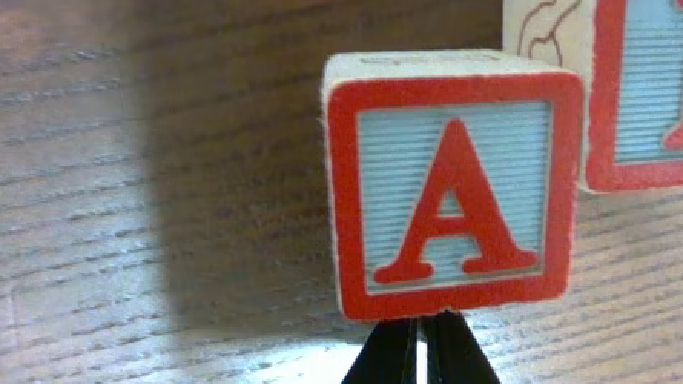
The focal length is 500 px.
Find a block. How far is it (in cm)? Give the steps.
Location: (453, 123)
Endpoints: (330, 188), (575, 177)
Span in pixels = √((575 - 330)² + (188 - 177)²) = 245 px
Actual span ≈ 2.9 cm
Depth = focal length · actual span / span in pixels = 500 · 2.9 / 245 = 5.9 cm
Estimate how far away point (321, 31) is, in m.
0.08
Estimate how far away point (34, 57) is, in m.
0.07
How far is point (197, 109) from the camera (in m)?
0.08
